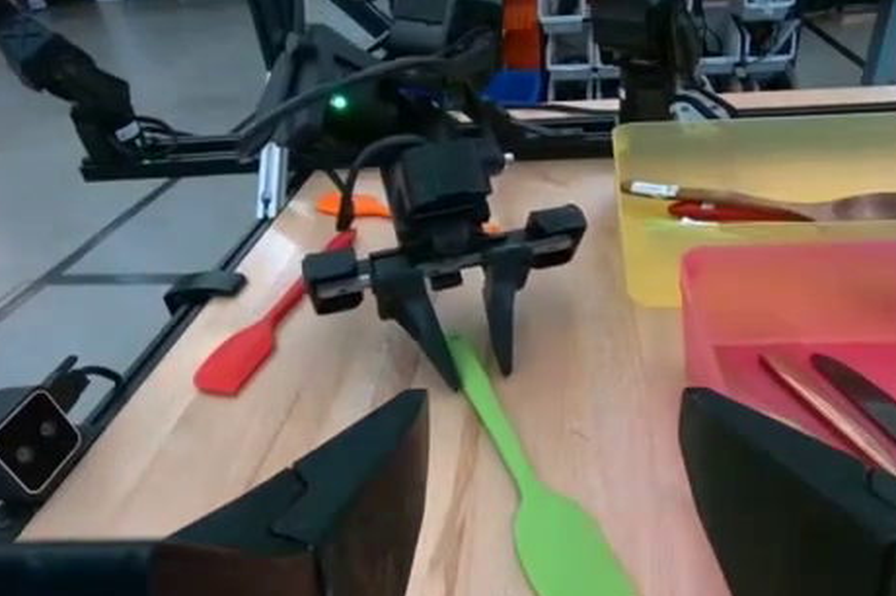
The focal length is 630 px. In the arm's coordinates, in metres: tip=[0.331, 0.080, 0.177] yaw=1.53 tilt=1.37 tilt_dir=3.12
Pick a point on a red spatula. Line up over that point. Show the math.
Red spatula: pixel (223, 376)
Going straight down, the gripper lands: below the image
Offset right in the image ≈ -0.205 m
Offset up in the image ≈ 0.237 m
Image right, in the arm's axes = (cos(yaw), sin(yaw)) = (cos(1.53), sin(1.53)) = (0.041, 0.999)
Image up, in the arm's axes = (-sin(yaw), cos(yaw)) = (-0.999, 0.041)
Move = offset right * image right + offset up * image up = -0.205 * (0.041, 0.999) + 0.237 * (-0.999, 0.041) = (-0.245, -0.195) m
Target = tip + move = (0.331, 0.080) + (-0.245, -0.195) = (0.086, -0.115) m
Distance to move = sqrt((-0.245)^2 + (-0.195)^2) = 0.313 m
Lined up to begin with (within 0.02 m)? 0.313 >= 0.02, so no
